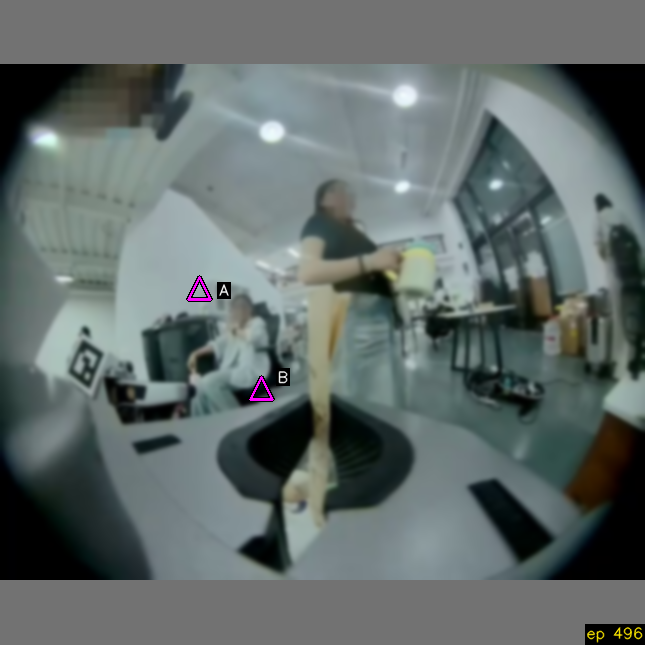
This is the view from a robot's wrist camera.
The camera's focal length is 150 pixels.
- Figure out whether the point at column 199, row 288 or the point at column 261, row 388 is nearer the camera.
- Checking the point at column 261, row 388 against the point at column 199, row 288, the one with less depth is the point at column 261, row 388.
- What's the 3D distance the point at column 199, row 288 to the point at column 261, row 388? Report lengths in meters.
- The estimated distance from the point at column 261, row 388 to the point at column 199, row 288 is 2.32 metres.
